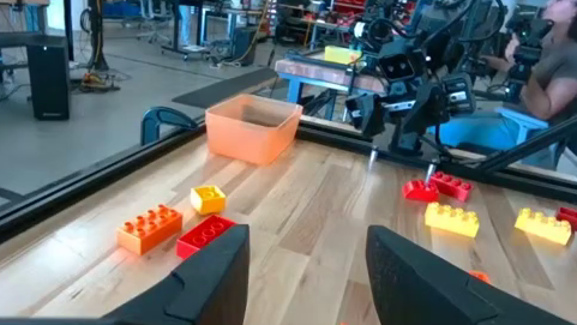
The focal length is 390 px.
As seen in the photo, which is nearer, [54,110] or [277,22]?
[54,110]

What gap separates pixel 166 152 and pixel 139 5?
5198mm

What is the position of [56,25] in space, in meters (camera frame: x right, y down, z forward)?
(-2.376, -1.403, 3.959)

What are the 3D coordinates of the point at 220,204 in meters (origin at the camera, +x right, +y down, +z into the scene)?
(-0.083, 0.051, 0.467)

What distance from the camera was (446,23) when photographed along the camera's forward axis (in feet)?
1.79

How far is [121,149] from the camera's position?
2.79 metres

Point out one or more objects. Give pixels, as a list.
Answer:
- person (571, 41)

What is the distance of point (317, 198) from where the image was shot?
0.55 meters

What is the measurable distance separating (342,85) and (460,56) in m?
1.21

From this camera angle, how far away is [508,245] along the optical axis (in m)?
0.51

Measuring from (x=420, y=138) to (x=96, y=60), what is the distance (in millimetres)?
4371

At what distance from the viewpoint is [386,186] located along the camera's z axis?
2.045 feet

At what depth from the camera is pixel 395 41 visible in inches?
21.31

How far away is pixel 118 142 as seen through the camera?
9.515ft

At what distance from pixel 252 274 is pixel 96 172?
0.837 feet

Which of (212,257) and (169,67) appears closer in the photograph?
(212,257)

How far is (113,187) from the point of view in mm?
487

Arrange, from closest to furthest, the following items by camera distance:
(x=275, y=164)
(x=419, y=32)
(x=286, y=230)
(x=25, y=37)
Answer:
(x=286, y=230)
(x=419, y=32)
(x=275, y=164)
(x=25, y=37)
